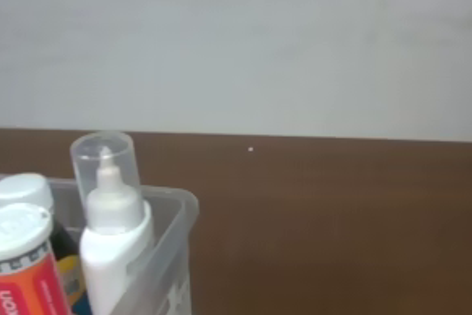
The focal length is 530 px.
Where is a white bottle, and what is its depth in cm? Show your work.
Location: (119, 228)
Endpoints: (82, 234), (152, 243)
Apparent size = √((152 - 82)² + (243 - 234)²) = 71 px
True size ≈ 3.6 cm
Depth = focal length × true size / apparent size = 530 × 3.6 / 71 = 26.9 cm
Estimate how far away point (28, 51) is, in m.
0.636
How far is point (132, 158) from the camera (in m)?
0.271
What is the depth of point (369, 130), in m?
0.634
